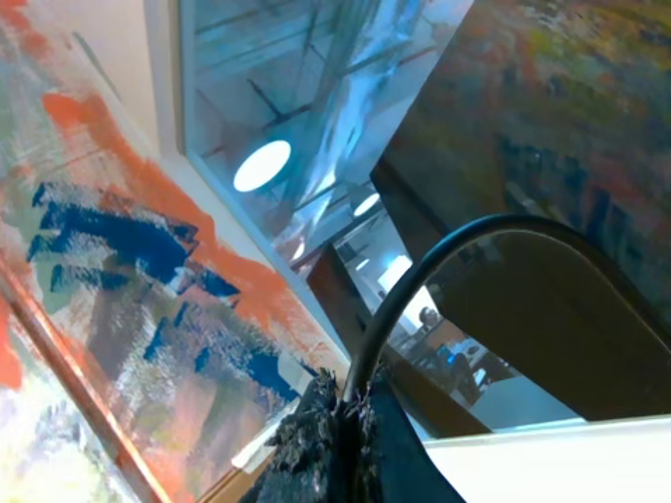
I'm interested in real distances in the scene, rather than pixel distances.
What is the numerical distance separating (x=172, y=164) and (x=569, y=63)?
1.480m

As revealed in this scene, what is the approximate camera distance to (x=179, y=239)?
1.113m

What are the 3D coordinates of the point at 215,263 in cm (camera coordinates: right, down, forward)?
(-29.1, 2.9, 111.0)

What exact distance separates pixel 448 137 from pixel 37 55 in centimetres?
120.6

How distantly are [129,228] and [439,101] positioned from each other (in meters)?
1.042

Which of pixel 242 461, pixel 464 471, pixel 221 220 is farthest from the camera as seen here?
pixel 221 220

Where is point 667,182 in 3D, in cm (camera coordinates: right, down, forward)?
(113.4, -23.7, 152.2)

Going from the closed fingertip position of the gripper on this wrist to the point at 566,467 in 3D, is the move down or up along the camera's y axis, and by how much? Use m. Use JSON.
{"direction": "down", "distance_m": 0.248}

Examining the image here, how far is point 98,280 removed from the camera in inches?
40.63

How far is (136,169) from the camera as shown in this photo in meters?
1.160

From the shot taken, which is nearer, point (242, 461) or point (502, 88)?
point (242, 461)

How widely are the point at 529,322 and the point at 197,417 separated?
2.347ft

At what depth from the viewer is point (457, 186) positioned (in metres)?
1.381

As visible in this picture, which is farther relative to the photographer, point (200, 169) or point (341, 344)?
point (200, 169)

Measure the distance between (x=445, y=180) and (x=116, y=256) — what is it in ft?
3.065

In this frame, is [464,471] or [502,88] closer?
[464,471]

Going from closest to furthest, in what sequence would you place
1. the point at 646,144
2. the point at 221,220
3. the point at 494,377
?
1. the point at 494,377
2. the point at 221,220
3. the point at 646,144

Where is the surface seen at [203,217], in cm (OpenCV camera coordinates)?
(-33.3, -8.7, 114.8)

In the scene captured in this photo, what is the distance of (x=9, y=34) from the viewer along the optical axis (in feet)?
4.043

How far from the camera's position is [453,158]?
142.0cm

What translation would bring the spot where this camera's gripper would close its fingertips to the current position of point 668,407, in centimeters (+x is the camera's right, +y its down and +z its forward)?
(35.2, 13.1, 37.7)

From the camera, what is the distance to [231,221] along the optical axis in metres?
1.163

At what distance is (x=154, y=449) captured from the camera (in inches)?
36.30

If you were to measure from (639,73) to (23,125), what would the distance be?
207.3 centimetres

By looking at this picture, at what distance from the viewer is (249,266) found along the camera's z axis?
3.695ft

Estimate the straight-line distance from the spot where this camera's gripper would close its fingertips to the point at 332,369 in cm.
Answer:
100.4

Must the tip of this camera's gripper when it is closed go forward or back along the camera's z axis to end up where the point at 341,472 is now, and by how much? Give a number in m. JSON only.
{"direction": "back", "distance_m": 0.030}
